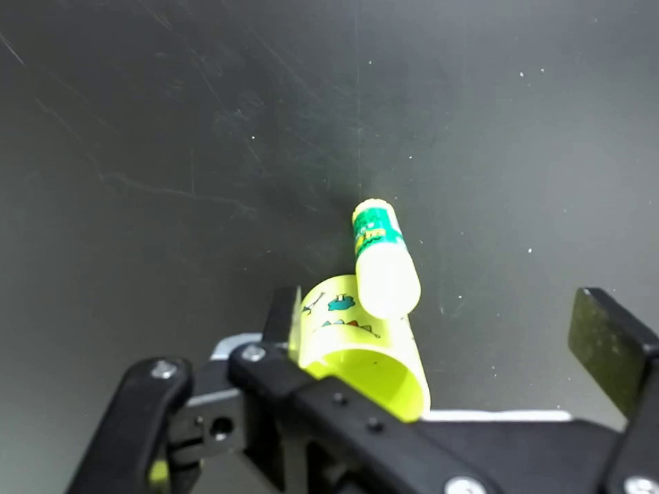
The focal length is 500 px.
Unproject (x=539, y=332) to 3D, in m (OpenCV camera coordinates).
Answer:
(0.160, 0.065, 0.379)

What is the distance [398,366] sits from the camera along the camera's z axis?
286 mm

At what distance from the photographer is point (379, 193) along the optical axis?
341 mm

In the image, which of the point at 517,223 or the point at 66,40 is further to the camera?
the point at 517,223

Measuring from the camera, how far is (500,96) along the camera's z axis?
1.037 feet

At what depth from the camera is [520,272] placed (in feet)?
1.184

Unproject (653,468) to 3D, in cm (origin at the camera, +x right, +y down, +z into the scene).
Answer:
(4.7, 3.2, 7.2)

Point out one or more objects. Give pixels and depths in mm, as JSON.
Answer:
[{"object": "dark counter", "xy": [521, 171], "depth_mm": 334}, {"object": "green-and-yellow glue stick", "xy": [385, 264], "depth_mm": 251}, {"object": "yellow mug", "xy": [346, 322], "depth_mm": 295}]

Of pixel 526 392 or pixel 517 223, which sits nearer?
pixel 517 223

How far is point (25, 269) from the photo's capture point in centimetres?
36.8

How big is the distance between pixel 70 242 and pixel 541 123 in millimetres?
330

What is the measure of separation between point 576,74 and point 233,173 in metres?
0.228

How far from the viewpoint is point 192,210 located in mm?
348

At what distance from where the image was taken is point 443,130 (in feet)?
1.065

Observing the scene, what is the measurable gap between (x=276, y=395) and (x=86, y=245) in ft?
1.011

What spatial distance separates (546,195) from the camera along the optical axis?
34.0cm

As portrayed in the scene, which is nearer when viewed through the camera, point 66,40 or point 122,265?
point 66,40

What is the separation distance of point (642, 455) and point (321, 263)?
0.292 metres
